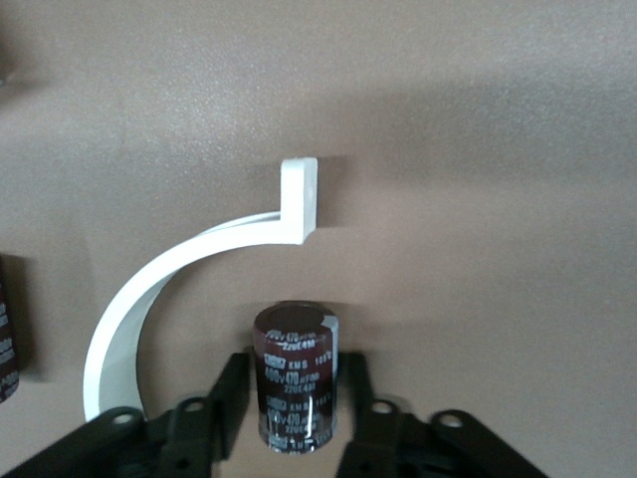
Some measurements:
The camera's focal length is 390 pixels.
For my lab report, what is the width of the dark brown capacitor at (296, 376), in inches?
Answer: 1.1
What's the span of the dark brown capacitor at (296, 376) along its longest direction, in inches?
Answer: 2.1
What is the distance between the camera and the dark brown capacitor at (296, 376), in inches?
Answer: 5.1
